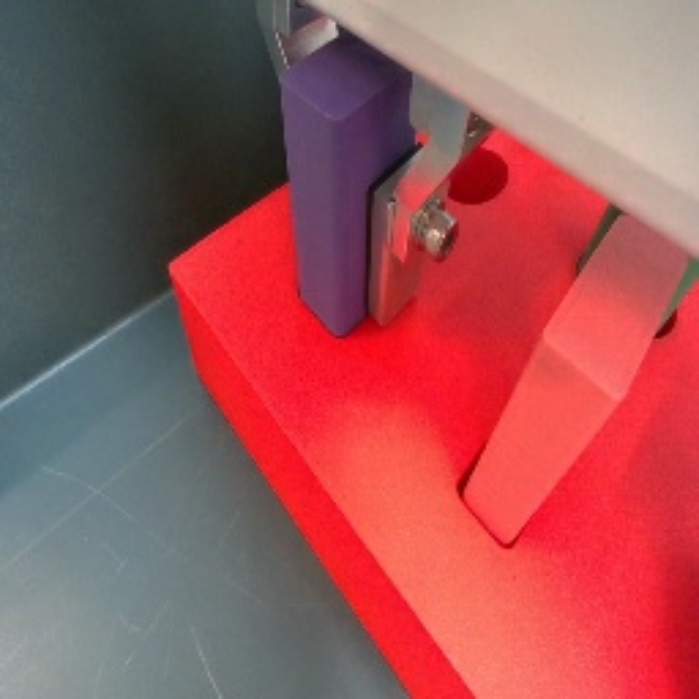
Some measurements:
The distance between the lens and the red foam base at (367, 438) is 12.1 centimeters.
